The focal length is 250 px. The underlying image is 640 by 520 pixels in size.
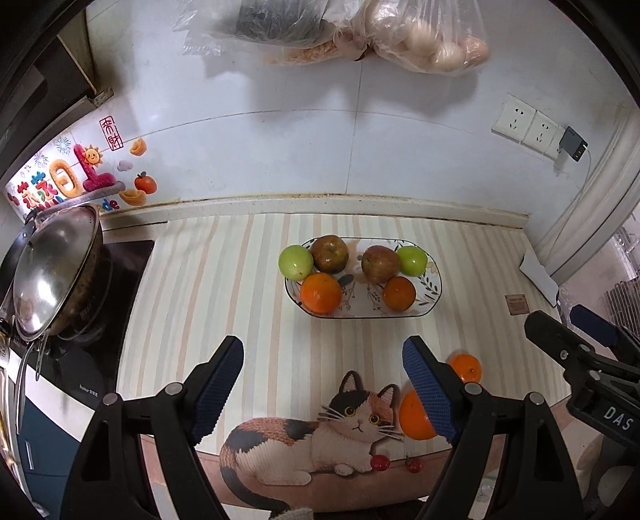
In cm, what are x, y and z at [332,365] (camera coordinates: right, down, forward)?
(1.6, 14.5, 35.9)

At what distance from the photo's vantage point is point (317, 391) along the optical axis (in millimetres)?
337

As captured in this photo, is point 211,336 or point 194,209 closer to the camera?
point 211,336

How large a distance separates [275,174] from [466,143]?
38.1 centimetres

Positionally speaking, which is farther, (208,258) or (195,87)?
(208,258)

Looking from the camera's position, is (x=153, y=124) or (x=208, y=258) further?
(x=208, y=258)

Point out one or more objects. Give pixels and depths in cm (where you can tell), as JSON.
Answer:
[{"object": "oval patterned plate", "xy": [433, 280], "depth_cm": 42.0}, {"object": "steel lid", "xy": [55, 272]}]

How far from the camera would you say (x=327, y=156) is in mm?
415

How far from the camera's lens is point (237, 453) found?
276 mm

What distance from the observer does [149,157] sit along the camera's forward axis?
36.5 cm

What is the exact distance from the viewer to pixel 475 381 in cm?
30.3

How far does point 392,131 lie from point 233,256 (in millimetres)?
376

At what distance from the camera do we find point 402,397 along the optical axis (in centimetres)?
33.2

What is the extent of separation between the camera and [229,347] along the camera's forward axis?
3.94 inches

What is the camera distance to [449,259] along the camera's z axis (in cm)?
47.4

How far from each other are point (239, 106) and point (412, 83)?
0.28 metres

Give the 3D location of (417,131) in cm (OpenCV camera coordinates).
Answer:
(17.0, -24.8, 36.1)

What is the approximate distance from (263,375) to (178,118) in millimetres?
455
